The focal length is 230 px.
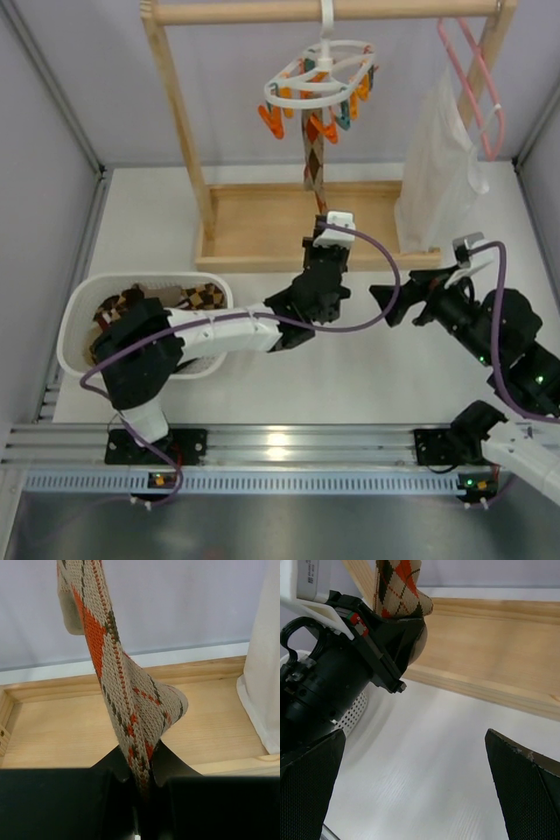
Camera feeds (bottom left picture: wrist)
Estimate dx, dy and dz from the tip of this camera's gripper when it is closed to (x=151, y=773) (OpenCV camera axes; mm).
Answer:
(2, 5, -74)

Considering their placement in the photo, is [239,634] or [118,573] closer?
[118,573]

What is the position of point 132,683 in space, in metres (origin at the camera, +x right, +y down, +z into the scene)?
(-0.003, -0.007, 0.091)

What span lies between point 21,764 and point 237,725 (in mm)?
389

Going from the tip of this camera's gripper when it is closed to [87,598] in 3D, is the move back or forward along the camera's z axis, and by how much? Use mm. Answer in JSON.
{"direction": "back", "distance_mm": 74}

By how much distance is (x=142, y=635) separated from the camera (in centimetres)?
57.7

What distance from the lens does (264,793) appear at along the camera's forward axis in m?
0.032

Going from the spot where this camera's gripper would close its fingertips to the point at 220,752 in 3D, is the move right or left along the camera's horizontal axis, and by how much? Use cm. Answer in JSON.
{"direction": "right", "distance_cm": 13.2}

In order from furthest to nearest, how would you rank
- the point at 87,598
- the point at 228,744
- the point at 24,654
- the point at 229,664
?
1. the point at 24,654
2. the point at 229,664
3. the point at 228,744
4. the point at 87,598

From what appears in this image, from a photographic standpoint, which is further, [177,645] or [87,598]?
[177,645]

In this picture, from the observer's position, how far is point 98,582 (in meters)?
0.073

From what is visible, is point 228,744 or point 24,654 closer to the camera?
point 228,744

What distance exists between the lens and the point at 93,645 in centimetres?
7.9

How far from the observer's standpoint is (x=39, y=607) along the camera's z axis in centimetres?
50.8

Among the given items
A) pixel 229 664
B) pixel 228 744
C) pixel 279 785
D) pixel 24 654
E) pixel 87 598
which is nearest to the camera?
pixel 279 785

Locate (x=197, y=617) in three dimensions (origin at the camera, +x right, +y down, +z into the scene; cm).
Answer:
(14.0, -20.2, 55.4)

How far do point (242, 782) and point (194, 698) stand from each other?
17.29 inches

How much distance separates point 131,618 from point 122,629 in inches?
1.46

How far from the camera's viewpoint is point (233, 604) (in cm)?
53.7

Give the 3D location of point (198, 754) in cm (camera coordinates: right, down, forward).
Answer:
(9.8, 9.0, 38.0)

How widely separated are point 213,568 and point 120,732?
1.697ft

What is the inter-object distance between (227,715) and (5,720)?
433 millimetres

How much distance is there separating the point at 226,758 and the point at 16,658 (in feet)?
1.831

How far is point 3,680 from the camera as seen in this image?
1.842ft

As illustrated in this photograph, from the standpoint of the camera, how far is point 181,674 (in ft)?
1.540

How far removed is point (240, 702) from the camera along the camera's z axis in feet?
1.452

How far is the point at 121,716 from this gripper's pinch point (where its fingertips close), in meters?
0.075
